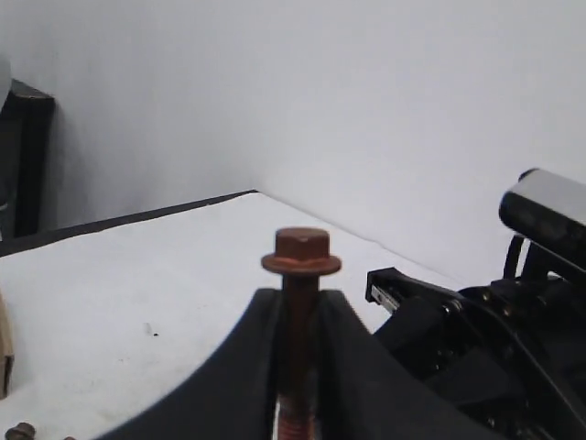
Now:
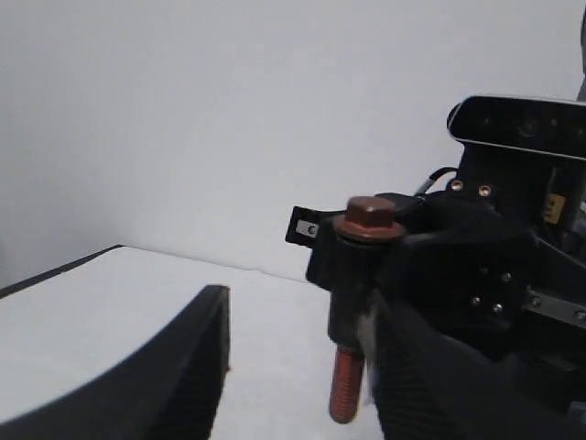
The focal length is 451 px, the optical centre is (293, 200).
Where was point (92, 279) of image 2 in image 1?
[230, 216]
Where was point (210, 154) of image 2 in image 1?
[354, 121]
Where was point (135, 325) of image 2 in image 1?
[262, 267]
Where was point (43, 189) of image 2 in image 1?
[201, 127]
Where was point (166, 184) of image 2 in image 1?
[307, 143]
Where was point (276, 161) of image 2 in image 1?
[421, 140]
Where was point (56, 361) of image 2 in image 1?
[196, 280]
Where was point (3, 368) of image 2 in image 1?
[155, 276]
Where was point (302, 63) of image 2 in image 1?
[473, 41]
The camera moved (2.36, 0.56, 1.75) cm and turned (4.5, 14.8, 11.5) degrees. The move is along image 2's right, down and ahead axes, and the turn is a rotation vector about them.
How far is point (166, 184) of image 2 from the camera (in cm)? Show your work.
In image 1: (307, 143)
Lens distortion: small
Without the rotation = (307, 143) rotated by (-4.5, -14.8, -11.5) degrees = (181, 188)
Shift in x = 181 - 166 = 15 px
Pixels from centre = 181 - 293 = -112 px
Depth = (focal length * move right - pixels from centre * move ahead) / shift = (451 * 2.36 - (-112) * 1.75) / 15 = (1064.36 - (-196)) / 15 = 1260.36 / 15 = 84.0 cm
